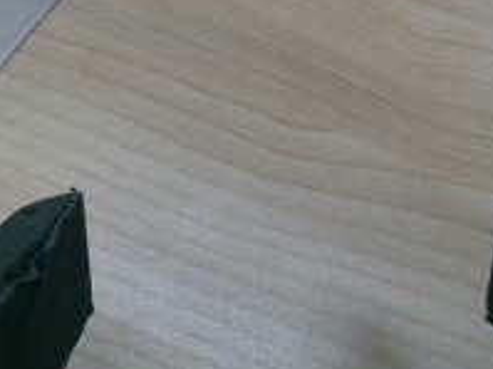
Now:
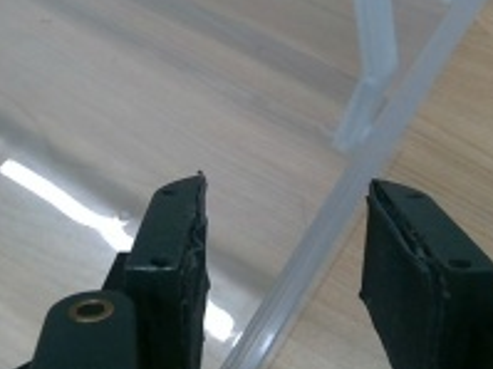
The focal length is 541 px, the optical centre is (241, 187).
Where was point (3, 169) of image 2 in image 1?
out of view
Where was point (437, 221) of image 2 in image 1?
on the gripper
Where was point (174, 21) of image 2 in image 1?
out of view
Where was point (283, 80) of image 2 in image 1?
out of view
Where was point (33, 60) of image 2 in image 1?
out of view
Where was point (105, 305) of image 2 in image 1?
on the gripper
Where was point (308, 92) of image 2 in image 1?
out of view
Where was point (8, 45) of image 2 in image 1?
out of view
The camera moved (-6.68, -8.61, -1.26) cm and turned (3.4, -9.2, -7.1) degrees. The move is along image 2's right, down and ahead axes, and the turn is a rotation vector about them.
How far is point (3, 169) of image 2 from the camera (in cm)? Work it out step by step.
Same point in image 1: out of view, so can't triangulate
Estimated depth ≈ 21.1 cm
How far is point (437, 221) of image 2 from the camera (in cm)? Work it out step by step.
Same point in image 1: it moves with the camera, so can't triangulate
Estimated depth ≈ 8.4 cm
